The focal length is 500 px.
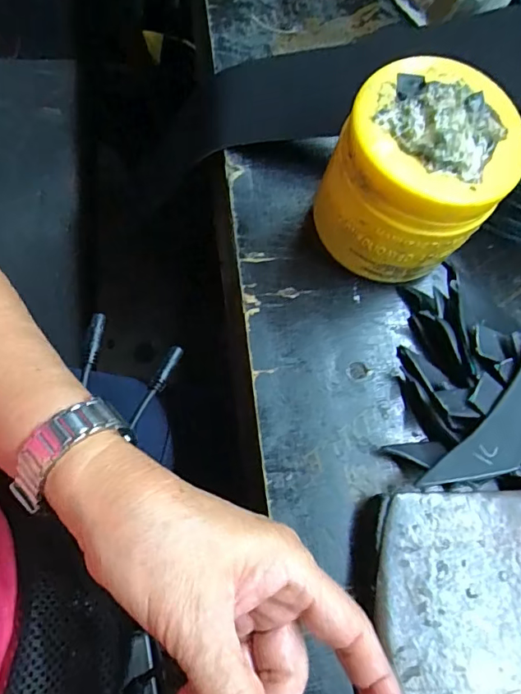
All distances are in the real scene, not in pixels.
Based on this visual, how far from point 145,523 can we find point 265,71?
320 mm

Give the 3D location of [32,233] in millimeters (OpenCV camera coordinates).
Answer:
(-255, -127, 552)

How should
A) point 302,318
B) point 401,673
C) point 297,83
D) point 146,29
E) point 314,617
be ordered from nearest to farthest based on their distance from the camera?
point 314,617 < point 401,673 < point 302,318 < point 297,83 < point 146,29

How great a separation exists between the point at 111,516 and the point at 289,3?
404 mm

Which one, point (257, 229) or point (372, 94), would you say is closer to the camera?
point (372, 94)

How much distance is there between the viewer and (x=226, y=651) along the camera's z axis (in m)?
0.170

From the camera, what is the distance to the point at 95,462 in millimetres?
196

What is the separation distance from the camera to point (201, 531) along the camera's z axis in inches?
7.24

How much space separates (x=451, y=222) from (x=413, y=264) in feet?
0.138

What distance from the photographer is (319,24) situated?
15.65 inches

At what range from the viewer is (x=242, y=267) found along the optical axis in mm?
321

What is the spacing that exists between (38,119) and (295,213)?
1.395 feet

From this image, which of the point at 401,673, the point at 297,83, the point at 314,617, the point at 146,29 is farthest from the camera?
the point at 146,29

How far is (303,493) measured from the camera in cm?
28.3

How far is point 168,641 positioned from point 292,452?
0.137 metres

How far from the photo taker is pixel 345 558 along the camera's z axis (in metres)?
0.275

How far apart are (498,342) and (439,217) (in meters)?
0.092

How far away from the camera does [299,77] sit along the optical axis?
0.363m

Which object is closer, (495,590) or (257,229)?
(495,590)

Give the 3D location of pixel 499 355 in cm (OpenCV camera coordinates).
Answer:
(13.9, 0.5, 29.2)

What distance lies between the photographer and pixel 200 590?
173 mm

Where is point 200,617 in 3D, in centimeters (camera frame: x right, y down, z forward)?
(-2.1, 9.3, 17.0)

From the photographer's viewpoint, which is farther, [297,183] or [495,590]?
[297,183]
